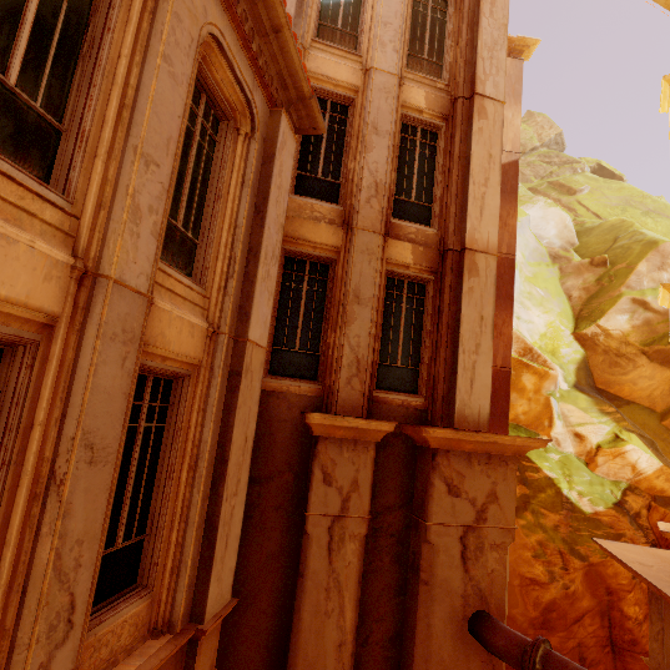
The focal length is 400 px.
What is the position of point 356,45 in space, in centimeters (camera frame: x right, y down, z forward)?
(51, -685, 971)

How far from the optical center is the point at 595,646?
463 inches

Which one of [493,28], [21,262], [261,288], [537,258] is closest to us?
[21,262]

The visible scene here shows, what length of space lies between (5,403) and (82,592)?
1.78m

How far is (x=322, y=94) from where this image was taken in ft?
30.1

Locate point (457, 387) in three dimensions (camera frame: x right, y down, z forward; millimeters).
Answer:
(2511, 1086, 8111)

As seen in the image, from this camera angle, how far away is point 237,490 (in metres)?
5.92

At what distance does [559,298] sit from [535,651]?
18.1m

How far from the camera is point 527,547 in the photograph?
12.3 metres

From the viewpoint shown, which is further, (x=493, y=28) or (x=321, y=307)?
(x=493, y=28)

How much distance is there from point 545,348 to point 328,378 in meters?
13.8

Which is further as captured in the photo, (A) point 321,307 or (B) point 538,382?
(B) point 538,382

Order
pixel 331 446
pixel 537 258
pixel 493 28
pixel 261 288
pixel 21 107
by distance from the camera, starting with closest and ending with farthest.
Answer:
1. pixel 21 107
2. pixel 261 288
3. pixel 331 446
4. pixel 493 28
5. pixel 537 258

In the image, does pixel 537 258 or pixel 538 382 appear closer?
pixel 538 382

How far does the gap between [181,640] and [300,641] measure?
2.75 metres

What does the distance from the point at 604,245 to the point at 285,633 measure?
86.8 ft

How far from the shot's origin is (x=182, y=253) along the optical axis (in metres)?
5.36

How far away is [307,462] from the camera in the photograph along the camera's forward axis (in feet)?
24.7

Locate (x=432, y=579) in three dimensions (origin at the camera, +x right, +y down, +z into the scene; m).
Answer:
(1.78, 4.47, 7.11)

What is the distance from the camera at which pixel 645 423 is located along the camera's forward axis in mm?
16561

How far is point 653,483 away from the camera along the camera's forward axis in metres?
14.4

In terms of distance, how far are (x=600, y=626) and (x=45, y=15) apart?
17.9 m

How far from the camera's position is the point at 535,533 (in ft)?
41.4
